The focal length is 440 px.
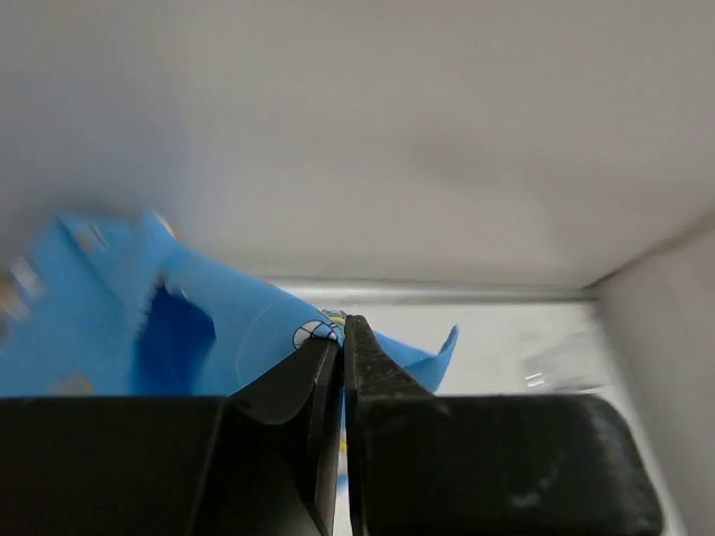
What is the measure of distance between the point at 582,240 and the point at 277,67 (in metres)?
0.55

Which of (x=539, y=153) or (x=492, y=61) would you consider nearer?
(x=492, y=61)

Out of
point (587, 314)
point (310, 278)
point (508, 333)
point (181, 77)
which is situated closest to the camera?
point (181, 77)

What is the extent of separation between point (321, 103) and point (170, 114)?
0.381ft

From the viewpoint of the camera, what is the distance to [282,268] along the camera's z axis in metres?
0.59

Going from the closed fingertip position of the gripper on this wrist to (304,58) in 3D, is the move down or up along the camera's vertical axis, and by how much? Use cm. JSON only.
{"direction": "up", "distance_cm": 16.9}

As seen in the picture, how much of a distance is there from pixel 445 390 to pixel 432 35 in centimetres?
45.4

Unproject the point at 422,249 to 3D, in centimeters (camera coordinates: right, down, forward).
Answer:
(8.7, -3.4, 61.0)

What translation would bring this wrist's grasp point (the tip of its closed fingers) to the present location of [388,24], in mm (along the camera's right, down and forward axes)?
(25, -187, 146)

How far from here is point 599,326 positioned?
0.80 metres

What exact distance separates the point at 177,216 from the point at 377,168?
210mm

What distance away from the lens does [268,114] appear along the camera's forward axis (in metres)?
0.35

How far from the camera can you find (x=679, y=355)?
0.74m

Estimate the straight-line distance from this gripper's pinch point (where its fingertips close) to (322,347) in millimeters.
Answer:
42

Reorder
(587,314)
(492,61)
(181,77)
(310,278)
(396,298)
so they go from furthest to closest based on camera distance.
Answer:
(587,314)
(396,298)
(310,278)
(492,61)
(181,77)

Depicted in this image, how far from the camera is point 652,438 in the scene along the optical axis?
0.73 meters

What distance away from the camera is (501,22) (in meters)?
0.31

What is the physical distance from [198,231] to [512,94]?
0.34 m

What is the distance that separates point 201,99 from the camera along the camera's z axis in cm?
32.5

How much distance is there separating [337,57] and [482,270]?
47.9 cm

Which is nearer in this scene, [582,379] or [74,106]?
[74,106]

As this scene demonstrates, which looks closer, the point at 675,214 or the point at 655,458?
the point at 675,214

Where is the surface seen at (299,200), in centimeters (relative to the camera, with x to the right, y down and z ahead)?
(-6.4, -7.8, 46.0)

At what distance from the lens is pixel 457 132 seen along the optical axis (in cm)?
40.6

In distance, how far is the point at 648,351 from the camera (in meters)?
0.79

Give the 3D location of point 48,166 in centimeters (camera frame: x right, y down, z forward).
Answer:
(-25.8, -8.9, 35.8)

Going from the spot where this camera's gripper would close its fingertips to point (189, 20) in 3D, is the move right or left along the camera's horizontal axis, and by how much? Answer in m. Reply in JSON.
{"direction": "left", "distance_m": 0.101}
